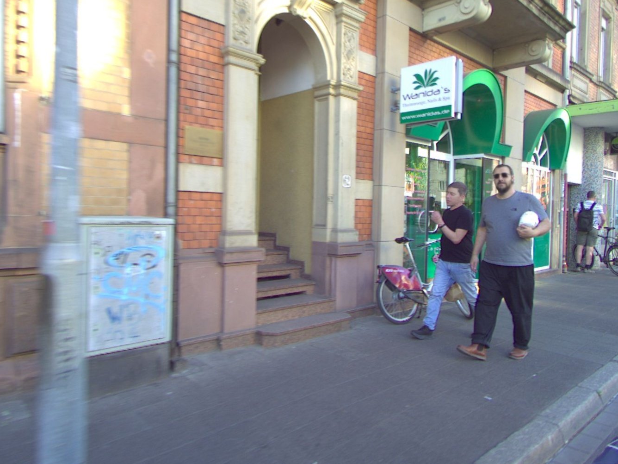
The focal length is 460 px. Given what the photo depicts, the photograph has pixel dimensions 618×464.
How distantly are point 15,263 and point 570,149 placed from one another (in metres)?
12.7

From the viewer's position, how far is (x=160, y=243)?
11.7 feet

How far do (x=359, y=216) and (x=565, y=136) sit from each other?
23.7ft

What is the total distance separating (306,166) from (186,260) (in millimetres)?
2428

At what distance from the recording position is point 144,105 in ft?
12.6

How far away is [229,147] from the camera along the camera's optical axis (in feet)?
14.7

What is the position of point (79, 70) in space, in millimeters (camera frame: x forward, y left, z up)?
(1548, 821, 559)

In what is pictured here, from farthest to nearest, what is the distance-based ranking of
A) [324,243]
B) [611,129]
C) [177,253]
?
[611,129] > [324,243] > [177,253]

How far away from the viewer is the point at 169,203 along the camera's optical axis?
4029mm

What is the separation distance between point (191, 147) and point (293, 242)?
2399 mm

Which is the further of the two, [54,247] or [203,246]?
[203,246]

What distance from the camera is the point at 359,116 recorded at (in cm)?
603

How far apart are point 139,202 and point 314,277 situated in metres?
2.68

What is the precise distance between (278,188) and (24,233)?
3.67m

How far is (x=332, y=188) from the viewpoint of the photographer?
18.9 ft

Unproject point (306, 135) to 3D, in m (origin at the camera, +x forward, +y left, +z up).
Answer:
(6.02, 0.04, 1.22)

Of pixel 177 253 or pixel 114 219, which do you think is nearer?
pixel 114 219

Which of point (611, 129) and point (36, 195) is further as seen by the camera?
point (611, 129)

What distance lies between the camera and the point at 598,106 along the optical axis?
1137cm

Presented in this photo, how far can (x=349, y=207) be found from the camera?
19.3ft

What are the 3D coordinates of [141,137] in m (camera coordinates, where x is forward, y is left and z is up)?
(3.84, 1.45, 0.79)

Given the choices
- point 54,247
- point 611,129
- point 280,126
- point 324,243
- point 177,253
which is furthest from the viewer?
point 611,129

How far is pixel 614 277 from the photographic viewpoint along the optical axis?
10.9 m
